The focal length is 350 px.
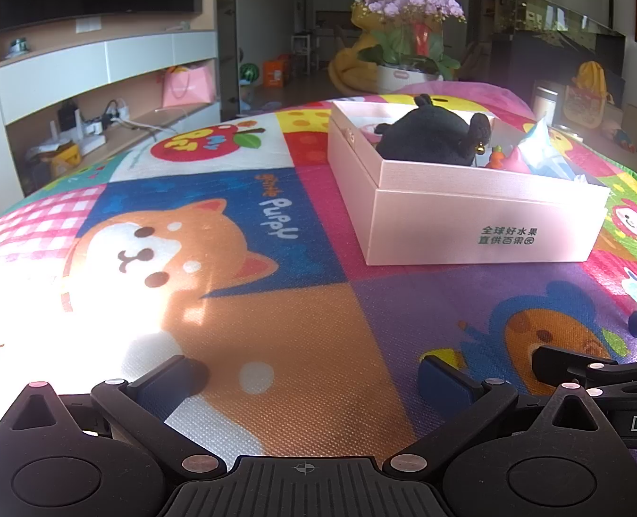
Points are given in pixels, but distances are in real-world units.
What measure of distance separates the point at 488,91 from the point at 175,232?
2.738 ft

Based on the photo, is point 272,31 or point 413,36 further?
point 272,31

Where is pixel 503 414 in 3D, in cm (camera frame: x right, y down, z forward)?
(4.9, 4.0, 7.6)

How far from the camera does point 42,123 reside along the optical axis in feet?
3.540

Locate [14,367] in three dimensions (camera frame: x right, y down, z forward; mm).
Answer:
(-167, 58, 133)

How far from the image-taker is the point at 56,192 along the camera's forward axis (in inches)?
12.19

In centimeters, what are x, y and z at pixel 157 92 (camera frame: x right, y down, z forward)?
(-100.2, -106.7, 189.3)

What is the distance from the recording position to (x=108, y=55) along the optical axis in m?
1.102

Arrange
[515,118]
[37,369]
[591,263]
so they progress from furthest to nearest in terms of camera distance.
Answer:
[515,118], [591,263], [37,369]

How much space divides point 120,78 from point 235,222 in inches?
58.35

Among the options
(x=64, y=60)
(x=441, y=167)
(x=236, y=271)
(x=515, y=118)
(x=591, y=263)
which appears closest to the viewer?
(x=441, y=167)

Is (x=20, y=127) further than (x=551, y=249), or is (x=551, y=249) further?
(x=20, y=127)

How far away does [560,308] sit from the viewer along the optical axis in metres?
0.189

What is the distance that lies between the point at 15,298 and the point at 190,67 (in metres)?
2.184

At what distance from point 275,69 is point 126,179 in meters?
4.171

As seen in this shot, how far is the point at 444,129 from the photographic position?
24.7cm

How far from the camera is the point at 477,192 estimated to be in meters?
0.196

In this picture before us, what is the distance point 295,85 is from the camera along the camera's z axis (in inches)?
150.91

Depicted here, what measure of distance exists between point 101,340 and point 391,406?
14.9cm

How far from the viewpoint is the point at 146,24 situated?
4.718ft

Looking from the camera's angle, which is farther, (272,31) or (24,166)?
(272,31)

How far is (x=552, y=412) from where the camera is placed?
2.72 inches

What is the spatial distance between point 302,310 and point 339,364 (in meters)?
0.039
